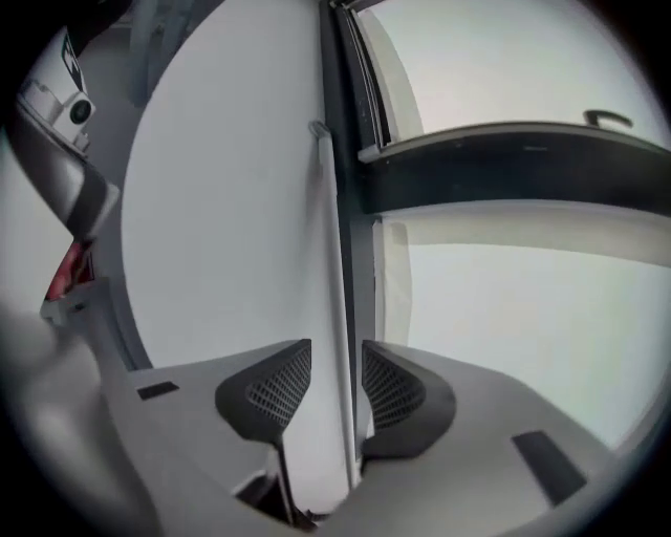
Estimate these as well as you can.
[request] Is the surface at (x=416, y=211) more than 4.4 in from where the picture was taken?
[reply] yes
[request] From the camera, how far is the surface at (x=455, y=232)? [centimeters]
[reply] It's roughly 21.4 cm from the lens.
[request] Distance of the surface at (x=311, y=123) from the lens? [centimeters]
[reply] About 20.2 cm.
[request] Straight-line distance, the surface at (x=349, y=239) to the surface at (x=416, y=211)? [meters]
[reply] I'd say 0.115 m.
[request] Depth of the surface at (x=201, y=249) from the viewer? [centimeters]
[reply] 12.0 cm from the camera.
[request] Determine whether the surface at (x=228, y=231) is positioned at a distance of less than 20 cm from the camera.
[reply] yes
